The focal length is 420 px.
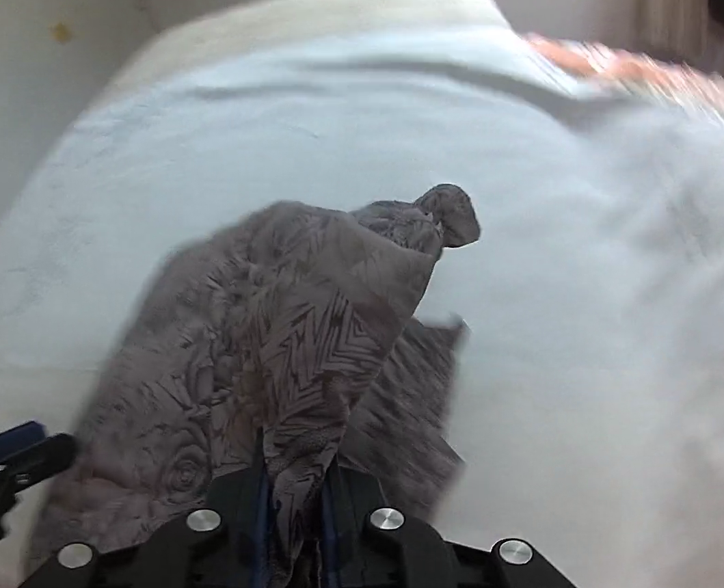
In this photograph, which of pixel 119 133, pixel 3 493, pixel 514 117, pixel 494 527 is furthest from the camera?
pixel 119 133

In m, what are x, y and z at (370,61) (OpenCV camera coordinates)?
(0.027, -0.376, 0.609)

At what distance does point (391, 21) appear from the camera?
723 mm

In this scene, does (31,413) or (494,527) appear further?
(31,413)

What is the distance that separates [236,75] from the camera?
686 mm

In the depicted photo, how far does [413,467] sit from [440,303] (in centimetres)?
13.3

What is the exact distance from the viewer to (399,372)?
0.271m

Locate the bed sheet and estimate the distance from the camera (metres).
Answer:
(599, 275), 0.326 metres

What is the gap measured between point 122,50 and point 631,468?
6.077 ft

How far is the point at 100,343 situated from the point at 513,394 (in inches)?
15.61

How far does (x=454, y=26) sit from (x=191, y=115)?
515mm

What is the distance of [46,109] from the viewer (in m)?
1.072

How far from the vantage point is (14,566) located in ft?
0.749

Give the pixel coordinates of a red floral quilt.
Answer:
(703, 84)

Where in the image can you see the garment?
(292, 310)

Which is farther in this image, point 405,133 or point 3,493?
point 405,133

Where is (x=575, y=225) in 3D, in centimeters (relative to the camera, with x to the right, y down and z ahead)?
(20.6, -6.7, 36.3)

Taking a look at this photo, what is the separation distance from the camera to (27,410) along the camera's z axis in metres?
0.345

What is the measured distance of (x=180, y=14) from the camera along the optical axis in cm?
119.2

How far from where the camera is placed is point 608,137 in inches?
16.89
